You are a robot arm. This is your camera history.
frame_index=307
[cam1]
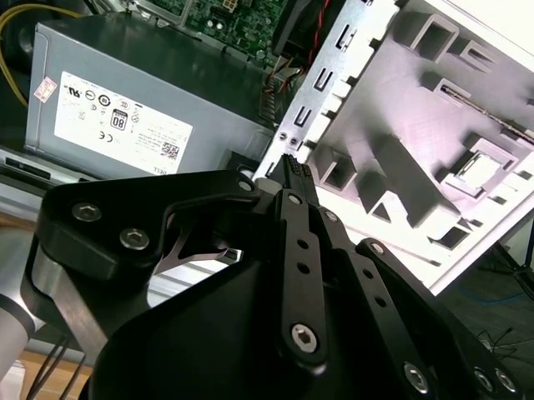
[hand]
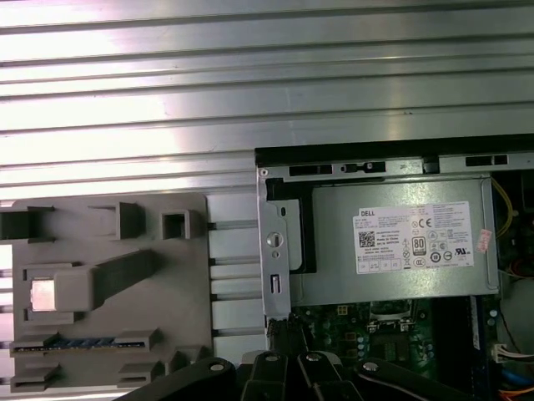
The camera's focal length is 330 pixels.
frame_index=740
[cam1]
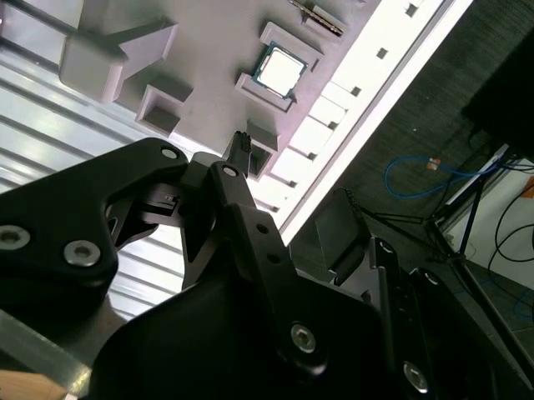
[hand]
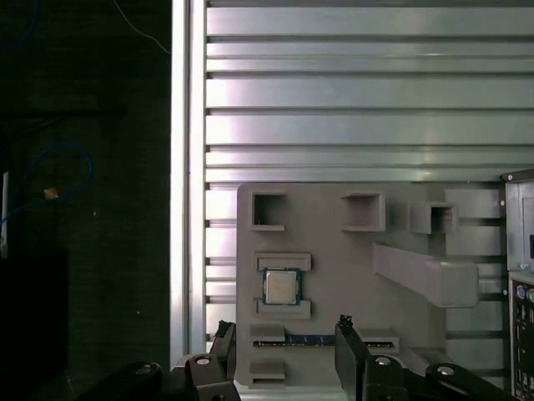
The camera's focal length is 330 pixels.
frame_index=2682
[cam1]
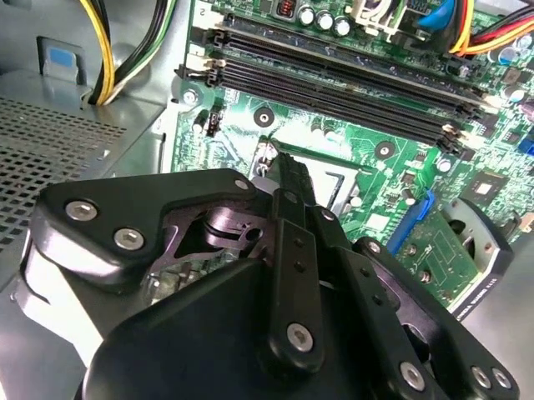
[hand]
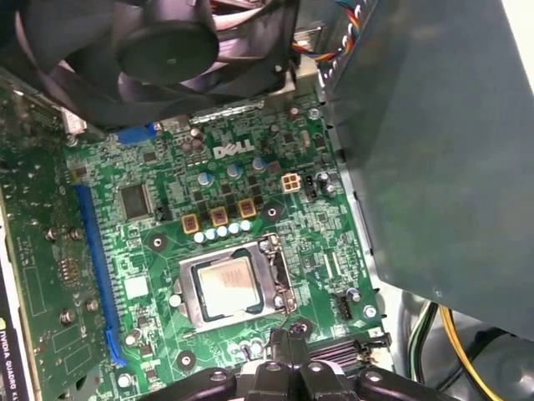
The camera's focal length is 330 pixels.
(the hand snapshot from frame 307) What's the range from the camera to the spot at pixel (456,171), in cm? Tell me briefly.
I'd say 20.6 cm.

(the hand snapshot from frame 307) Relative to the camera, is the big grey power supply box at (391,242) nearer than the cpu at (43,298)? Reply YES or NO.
YES

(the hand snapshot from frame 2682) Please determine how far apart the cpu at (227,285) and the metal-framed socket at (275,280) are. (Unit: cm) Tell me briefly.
Close to 3.0 cm.

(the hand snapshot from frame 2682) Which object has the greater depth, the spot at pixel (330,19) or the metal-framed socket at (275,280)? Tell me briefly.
The metal-framed socket at (275,280) is deeper.

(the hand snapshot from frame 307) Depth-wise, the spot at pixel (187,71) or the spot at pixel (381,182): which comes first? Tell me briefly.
Closer: the spot at pixel (381,182)

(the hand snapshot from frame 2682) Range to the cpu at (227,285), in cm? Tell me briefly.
It's 20.1 cm away.

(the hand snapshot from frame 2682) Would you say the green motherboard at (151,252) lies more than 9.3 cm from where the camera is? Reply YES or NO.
YES

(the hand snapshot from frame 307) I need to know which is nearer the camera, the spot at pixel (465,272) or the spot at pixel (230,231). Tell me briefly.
It's the spot at pixel (465,272).

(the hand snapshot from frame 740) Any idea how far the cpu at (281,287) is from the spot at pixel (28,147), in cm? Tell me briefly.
About 128.0 cm.

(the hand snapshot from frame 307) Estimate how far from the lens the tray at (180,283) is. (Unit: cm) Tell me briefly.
Somewhere near 36.5 cm.

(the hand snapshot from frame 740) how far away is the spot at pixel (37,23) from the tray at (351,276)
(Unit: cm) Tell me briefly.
About 149.5 cm apart.

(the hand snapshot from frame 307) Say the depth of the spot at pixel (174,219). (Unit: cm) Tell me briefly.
It's about 34.6 cm away.

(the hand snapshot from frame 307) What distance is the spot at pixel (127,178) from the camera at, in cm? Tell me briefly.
37.4 cm or so.

